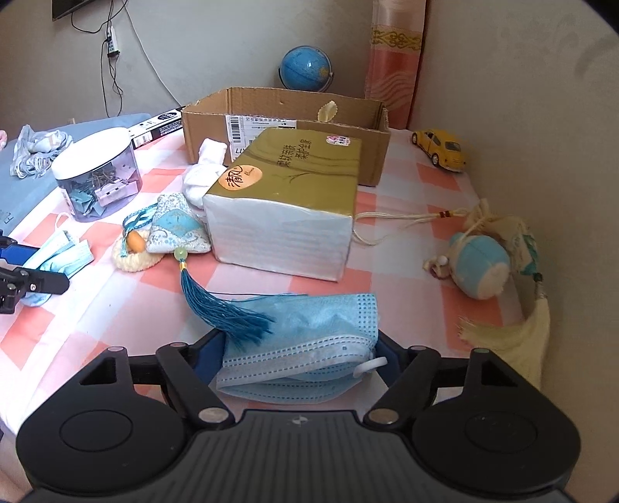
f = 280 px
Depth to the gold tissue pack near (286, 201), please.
16.4 cm, roughly.
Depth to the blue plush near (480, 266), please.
16.7 cm, roughly.
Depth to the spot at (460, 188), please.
31.5 cm, roughly.
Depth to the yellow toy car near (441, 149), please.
33.9 cm, roughly.
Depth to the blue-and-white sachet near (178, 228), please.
19.8 cm, roughly.
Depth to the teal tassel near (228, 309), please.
12.5 cm, roughly.
